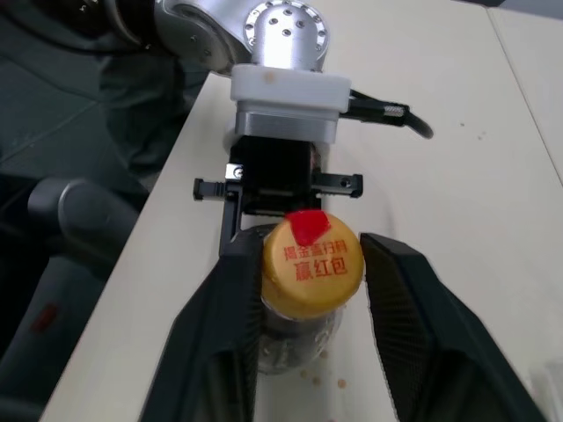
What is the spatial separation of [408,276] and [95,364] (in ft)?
0.709

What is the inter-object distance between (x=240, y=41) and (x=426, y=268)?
183mm

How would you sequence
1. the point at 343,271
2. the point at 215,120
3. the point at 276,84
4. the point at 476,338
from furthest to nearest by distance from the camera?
the point at 215,120 > the point at 276,84 > the point at 343,271 > the point at 476,338

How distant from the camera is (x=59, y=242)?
1.361 ft

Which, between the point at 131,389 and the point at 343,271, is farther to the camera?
the point at 131,389

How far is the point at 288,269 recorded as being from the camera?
93mm

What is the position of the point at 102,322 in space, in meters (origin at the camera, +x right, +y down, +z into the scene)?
(-0.115, 0.073, 0.229)

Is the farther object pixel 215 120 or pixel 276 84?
pixel 215 120

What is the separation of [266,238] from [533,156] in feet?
1.284

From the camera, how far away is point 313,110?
13.9cm

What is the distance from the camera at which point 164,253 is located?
0.258m

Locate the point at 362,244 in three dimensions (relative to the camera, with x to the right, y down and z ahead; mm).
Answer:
(24, 9, 96)

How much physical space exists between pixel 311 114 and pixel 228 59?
115 millimetres

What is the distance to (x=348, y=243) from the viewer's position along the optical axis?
0.098 m

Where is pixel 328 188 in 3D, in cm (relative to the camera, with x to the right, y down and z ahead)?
(2.8, -1.2, 18.6)

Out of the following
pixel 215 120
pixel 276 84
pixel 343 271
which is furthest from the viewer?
pixel 215 120

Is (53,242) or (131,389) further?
(53,242)

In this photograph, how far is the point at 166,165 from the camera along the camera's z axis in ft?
0.994

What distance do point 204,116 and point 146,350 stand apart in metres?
0.220

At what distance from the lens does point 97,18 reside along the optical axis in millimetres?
247

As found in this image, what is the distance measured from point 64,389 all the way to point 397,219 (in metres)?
0.267

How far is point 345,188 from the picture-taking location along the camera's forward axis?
0.612ft

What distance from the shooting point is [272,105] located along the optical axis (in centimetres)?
13.9
